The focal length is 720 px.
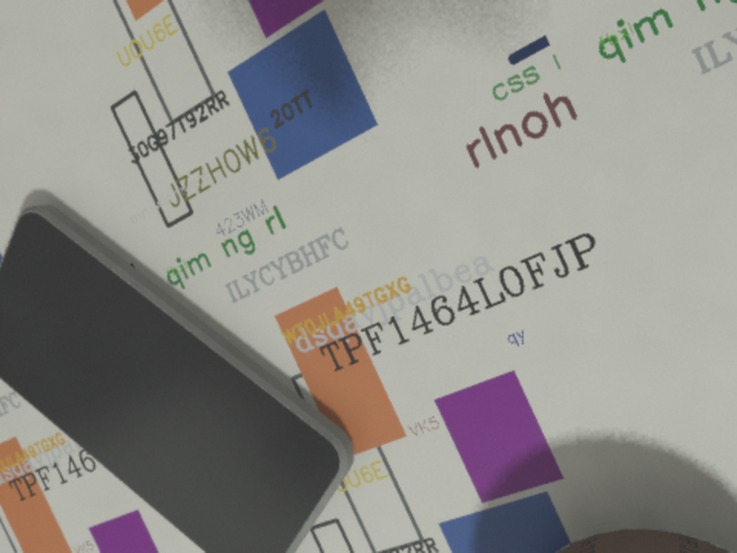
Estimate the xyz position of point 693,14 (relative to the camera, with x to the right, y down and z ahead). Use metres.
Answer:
(0.080, -0.065, 0.174)

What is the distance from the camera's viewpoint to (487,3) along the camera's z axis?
19.3cm

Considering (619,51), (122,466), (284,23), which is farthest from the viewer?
(122,466)

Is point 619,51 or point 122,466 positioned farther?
point 122,466

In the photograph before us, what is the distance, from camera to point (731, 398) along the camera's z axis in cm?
18.6

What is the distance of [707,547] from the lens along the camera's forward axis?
18.8cm

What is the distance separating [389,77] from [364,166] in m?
0.03

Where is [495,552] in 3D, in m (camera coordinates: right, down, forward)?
(0.039, 0.085, 0.221)

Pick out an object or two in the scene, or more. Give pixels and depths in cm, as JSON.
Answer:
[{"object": "phone", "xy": [157, 392], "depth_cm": 25.0}]

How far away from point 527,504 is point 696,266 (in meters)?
0.09

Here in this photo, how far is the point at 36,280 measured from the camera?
262 mm

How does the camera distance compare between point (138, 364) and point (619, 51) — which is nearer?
point (619, 51)

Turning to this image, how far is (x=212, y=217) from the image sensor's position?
23.9cm

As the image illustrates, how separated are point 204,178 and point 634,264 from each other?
0.14 meters

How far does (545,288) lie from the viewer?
200mm

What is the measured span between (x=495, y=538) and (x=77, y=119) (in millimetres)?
194

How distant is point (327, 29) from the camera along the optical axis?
0.21 meters

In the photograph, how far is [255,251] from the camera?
235mm
